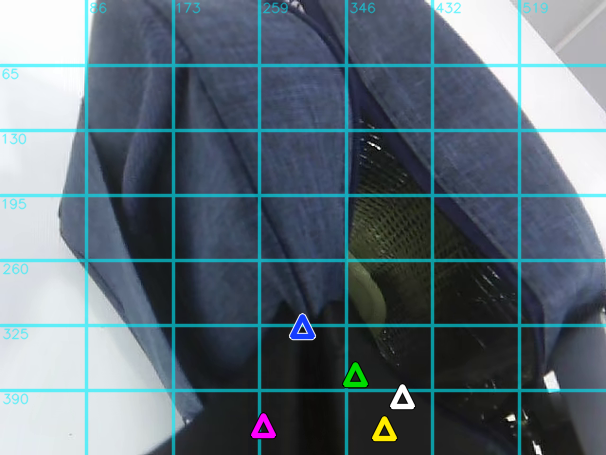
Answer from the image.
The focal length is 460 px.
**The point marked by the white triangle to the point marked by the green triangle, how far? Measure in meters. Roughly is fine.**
Approximately 0.01 m.

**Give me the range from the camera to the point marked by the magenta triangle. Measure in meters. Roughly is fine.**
Its depth is about 0.07 m.

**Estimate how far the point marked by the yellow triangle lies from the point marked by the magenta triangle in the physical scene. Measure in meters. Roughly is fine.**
Roughly 0.02 m.

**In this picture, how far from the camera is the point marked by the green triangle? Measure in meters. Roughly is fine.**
The point marked by the green triangle sits about 0.08 m away.

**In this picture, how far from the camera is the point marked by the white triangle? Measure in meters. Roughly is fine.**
About 0.08 m.

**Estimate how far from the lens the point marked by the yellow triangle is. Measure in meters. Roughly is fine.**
Somewhere near 0.07 m.

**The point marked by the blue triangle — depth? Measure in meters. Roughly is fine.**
0.10 m, roughly.

